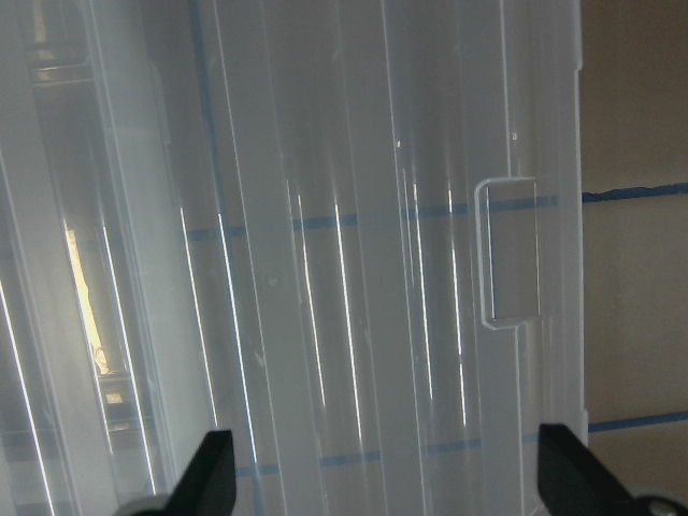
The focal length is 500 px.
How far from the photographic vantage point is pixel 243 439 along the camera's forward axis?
19.10 inches

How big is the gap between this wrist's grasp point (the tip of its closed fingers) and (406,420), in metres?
0.355

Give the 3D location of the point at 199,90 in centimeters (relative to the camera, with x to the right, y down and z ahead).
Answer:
(-13.0, -14.1, 42.7)

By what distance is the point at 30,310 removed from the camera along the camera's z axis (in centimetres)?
44.5

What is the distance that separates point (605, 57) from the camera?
1.466 ft

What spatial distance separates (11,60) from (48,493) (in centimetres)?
39.8

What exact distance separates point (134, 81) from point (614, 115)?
1.404 ft

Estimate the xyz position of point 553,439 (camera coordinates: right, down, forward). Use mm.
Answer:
(55, 50, 136)

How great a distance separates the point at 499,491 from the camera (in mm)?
518

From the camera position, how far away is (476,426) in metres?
0.502

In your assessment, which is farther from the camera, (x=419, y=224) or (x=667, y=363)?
(x=667, y=363)

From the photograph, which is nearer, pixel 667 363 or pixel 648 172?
pixel 648 172

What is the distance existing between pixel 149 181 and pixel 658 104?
1.534ft

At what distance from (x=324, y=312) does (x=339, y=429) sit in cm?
12.1

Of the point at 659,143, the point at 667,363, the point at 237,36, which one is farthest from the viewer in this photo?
the point at 667,363

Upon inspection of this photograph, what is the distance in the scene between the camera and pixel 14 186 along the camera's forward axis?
426mm

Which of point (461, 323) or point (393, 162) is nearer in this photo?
point (393, 162)

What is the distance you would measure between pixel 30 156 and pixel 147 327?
6.99 inches

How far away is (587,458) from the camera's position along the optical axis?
0.124 meters

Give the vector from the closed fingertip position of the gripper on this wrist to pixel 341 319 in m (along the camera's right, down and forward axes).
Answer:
(-0.020, 0.002, 0.312)

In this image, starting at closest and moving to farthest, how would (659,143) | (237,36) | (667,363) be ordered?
1. (237,36)
2. (659,143)
3. (667,363)

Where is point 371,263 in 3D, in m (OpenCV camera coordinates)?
(0.020, 0.009, 0.465)

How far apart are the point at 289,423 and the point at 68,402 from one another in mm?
207

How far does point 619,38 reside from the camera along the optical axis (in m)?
0.445

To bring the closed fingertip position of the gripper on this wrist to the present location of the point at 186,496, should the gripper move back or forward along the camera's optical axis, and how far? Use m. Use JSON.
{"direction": "back", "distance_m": 0.049}

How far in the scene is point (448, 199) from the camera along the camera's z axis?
460mm

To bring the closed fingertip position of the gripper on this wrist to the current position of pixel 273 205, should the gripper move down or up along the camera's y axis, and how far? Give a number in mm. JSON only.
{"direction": "up", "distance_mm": 104}
